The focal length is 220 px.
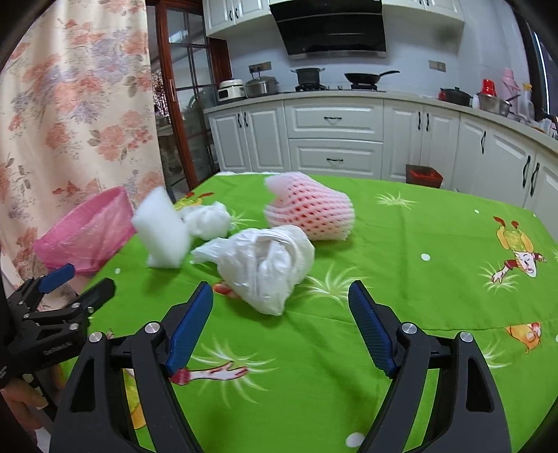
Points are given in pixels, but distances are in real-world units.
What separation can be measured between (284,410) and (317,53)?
2.253 m

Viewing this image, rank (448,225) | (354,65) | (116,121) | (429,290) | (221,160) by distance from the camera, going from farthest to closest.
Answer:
(221,160)
(354,65)
(116,121)
(448,225)
(429,290)

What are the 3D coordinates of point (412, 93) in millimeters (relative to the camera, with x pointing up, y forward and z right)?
(1221, 1355, 1181)

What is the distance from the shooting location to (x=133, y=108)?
48.9cm

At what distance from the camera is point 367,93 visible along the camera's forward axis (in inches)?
45.37

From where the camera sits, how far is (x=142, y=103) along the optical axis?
50.9 cm

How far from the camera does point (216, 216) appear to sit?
0.863 feet

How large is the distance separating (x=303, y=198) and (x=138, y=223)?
7.08 inches

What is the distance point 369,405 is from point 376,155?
158.9 centimetres

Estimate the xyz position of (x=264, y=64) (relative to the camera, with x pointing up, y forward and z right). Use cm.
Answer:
(169.7, 172.0, -16.5)

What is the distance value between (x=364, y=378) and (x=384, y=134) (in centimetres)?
154.7

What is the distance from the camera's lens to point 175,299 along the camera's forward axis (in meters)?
0.204

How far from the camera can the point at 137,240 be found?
312mm

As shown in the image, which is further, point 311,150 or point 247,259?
point 311,150

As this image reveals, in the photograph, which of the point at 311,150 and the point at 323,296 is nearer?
the point at 323,296

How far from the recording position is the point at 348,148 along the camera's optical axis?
1.452 metres

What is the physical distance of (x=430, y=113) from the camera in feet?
3.387

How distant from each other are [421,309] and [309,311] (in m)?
0.104

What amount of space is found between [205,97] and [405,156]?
1.980 metres

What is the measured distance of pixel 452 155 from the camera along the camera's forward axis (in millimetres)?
1108

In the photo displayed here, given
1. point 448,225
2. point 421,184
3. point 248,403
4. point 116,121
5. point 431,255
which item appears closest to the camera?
point 248,403

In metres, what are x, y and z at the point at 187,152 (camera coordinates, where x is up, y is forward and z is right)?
(0.725, 1.787, -0.866)
